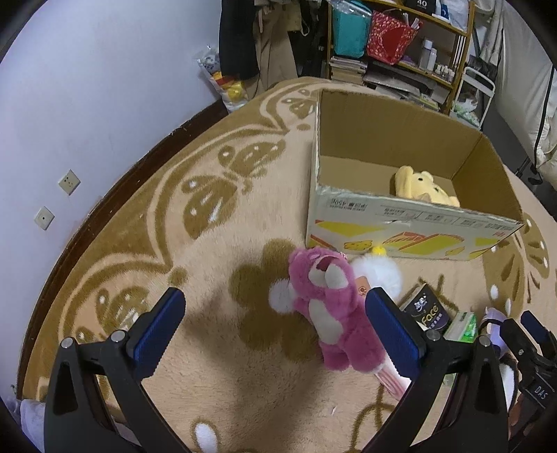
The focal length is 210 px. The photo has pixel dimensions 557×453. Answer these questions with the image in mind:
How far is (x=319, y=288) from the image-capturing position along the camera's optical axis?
0.151 m

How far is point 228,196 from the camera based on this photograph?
0.277 metres

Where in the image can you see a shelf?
(433, 76)

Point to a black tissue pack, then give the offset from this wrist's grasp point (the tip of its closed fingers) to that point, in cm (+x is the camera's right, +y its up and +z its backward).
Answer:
[426,309], offset (15.0, -4.7, -3.2)

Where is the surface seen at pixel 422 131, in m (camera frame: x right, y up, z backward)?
(0.185, 0.121, -0.203)

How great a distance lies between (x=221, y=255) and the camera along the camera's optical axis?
22.4 centimetres

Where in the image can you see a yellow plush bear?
(422, 190)

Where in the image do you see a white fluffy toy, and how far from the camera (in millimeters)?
(377, 274), 164 millimeters

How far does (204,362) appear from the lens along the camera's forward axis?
0.547 feet

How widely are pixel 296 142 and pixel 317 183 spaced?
21.3cm

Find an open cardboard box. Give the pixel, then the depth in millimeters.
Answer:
[411,223], 145 millimeters

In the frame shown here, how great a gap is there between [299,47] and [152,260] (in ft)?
3.823

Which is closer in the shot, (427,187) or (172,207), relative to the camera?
(427,187)

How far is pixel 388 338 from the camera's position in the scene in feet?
0.245

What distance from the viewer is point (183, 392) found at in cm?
15.0

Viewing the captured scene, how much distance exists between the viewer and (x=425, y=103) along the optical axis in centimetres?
77.0

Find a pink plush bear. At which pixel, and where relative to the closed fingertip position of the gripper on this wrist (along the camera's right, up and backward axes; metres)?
(327, 307), offset (0.038, -0.023, -0.016)

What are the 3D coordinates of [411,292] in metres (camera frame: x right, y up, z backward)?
(0.148, -0.071, -0.193)

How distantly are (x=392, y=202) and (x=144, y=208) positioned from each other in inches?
12.33

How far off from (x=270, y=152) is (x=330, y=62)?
92.8cm

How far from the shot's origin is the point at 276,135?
339mm

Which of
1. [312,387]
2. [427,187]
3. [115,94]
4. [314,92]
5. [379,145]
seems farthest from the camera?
[115,94]

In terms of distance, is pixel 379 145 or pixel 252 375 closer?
pixel 252 375
